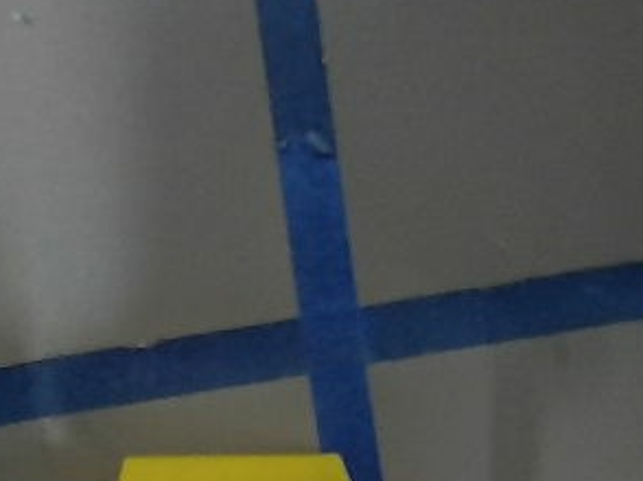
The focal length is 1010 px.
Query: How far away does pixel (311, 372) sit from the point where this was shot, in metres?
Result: 0.177 m
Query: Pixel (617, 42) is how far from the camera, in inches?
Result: 7.0 in
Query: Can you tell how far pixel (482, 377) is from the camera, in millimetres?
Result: 181 mm
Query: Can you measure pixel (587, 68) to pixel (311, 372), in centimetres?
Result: 6.9 cm
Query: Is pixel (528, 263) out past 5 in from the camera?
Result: Yes
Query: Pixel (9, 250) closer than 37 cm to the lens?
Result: Yes
